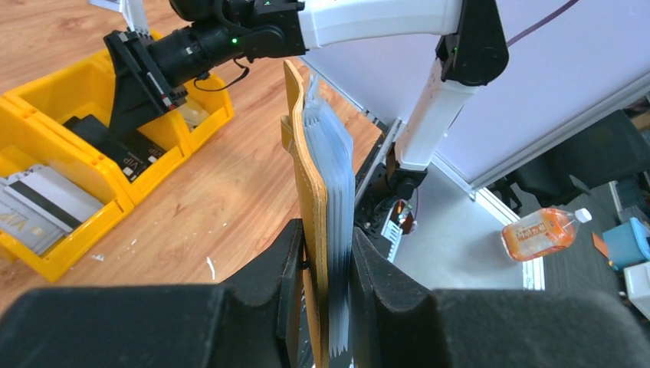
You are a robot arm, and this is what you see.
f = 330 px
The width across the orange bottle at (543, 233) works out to 10.7 cm.
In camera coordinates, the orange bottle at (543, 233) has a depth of 79.8 cm.
